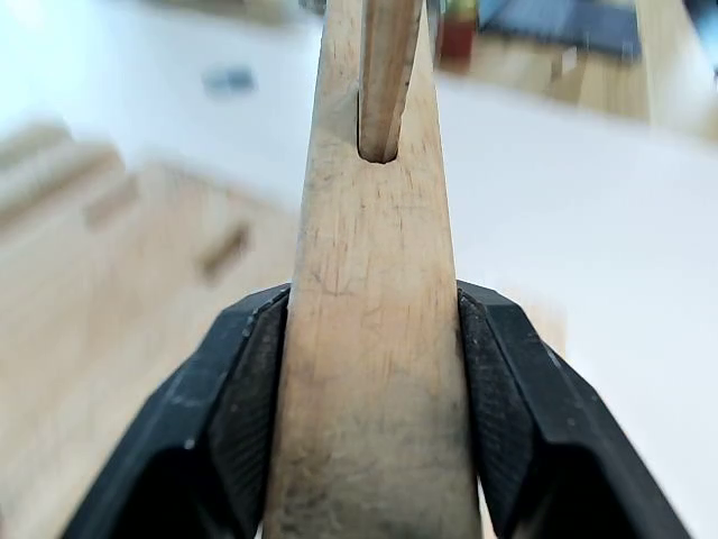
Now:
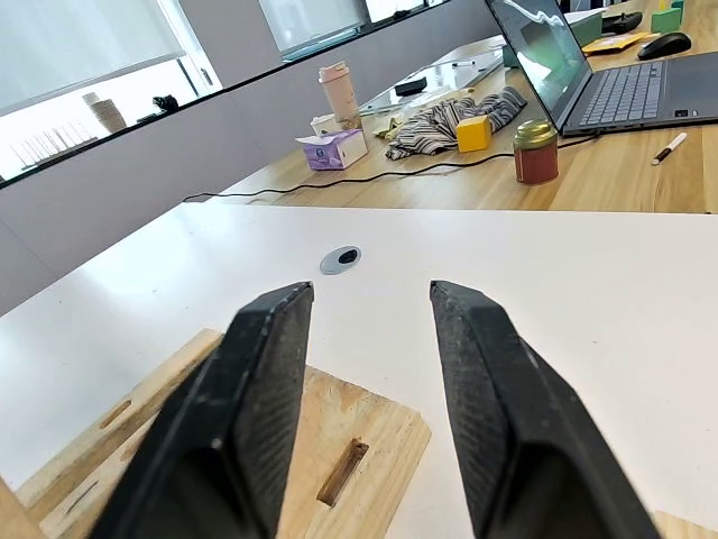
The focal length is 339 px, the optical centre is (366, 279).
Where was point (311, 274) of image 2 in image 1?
[190, 93]
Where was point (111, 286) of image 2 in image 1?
out of view
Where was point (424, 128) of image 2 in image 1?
out of view
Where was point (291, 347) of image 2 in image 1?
on the gripper
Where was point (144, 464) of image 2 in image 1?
on the gripper
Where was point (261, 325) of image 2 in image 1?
on the gripper
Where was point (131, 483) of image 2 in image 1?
on the gripper
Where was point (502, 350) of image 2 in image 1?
on the gripper
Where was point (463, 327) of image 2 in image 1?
on the gripper
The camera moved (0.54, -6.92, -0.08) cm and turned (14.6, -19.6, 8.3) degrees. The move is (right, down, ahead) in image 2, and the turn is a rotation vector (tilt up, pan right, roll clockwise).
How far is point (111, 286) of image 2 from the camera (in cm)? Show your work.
Same point in image 1: out of view, so can't triangulate
Depth ≈ 65.8 cm
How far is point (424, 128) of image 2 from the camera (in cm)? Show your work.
Same point in image 1: out of view, so can't triangulate
Depth ≈ 69.5 cm
